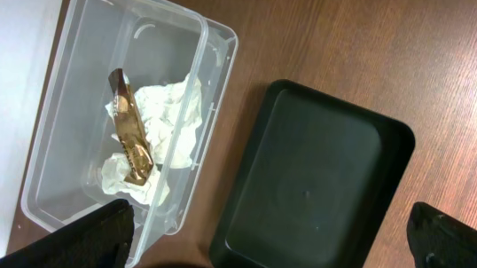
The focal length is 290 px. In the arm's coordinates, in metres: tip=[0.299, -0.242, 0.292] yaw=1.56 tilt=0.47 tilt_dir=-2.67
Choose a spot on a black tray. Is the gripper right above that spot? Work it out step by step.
Black tray: pixel (327, 153)
Going straight down, the gripper lands at: (321, 134)
Offset right in the image ≈ 0.008 m
Offset up in the image ≈ -0.027 m
Image right, in the arm's axes = (cos(yaw), sin(yaw)) = (cos(1.56), sin(1.56)) = (0.011, 1.000)
Image up, in the arm's axes = (-sin(yaw), cos(yaw)) = (-1.000, 0.011)
Move = offset right × image right + offset up × image up = 0.008 × (0.011, 1.000) + (-0.027) × (-1.000, 0.011) = (0.027, 0.008) m
Target = tip + move = (0.299, -0.242) + (0.027, 0.008) = (0.326, -0.234) m
Distance to move = √(0.027² + 0.008²) = 0.028 m
Lined up (within 0.02 m)? 0.028 ≥ 0.02, so no
